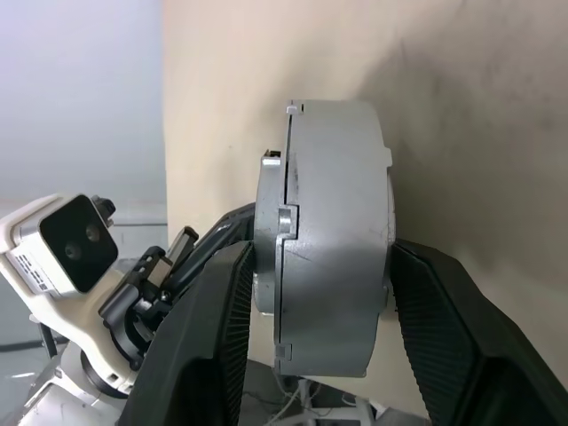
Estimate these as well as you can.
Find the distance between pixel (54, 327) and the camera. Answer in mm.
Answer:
169 mm
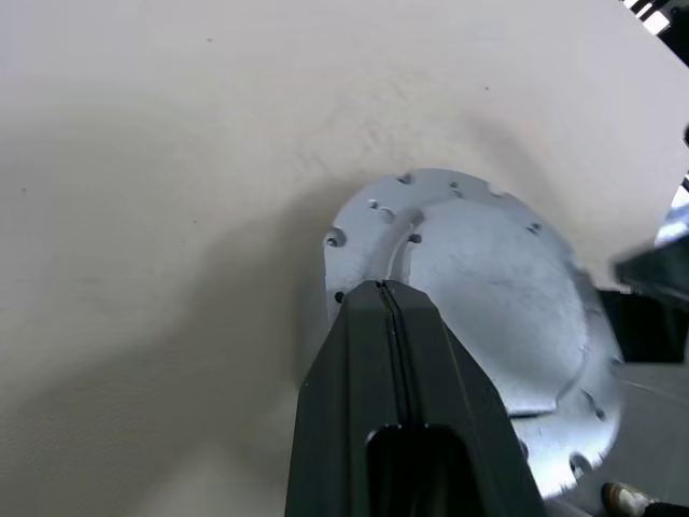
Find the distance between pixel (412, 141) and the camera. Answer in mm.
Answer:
192 mm
